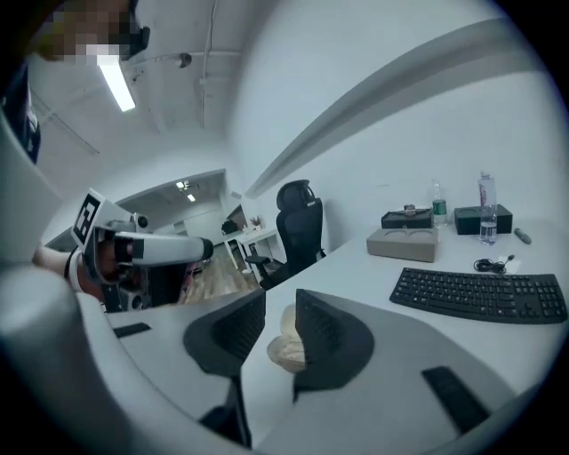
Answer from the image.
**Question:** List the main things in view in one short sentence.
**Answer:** A black gripper, a white desk with a keyboard, boxes and water bottles, a crumpled pale object, a black office chair and another device with a square marker are in view.

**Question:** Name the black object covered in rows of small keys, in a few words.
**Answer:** A computer keyboard.

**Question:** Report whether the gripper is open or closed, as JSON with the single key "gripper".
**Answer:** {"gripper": "open"}

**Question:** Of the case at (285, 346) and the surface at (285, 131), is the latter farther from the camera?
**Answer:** Yes

